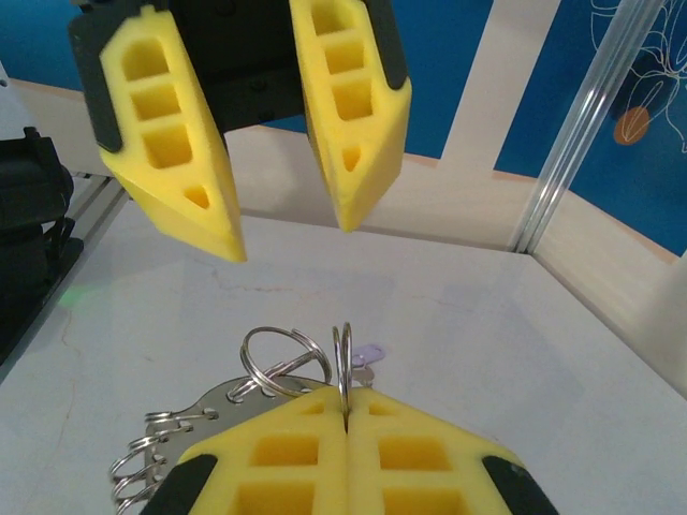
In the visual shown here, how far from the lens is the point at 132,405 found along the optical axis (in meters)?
0.326

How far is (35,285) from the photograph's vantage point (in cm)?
39.2

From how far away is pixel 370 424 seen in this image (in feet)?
0.241

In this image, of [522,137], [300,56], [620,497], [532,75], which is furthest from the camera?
[522,137]

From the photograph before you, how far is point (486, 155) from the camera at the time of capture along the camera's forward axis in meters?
0.756

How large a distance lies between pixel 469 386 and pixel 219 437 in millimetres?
410

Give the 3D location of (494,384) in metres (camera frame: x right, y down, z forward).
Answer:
(0.163, 0.136, 0.448)

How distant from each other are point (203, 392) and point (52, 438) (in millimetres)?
106

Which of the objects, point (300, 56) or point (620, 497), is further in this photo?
point (620, 497)

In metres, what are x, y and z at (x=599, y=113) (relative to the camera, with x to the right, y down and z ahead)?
(0.442, -0.247, 0.715)

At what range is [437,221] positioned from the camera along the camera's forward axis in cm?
81.2

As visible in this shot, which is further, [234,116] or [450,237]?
[450,237]

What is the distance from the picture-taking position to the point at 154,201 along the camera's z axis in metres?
0.101

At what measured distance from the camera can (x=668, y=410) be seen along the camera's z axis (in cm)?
47.8

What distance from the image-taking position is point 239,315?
0.450m

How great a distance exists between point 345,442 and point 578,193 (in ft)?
2.681

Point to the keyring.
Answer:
(344, 365)

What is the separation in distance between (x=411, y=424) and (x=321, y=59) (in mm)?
87
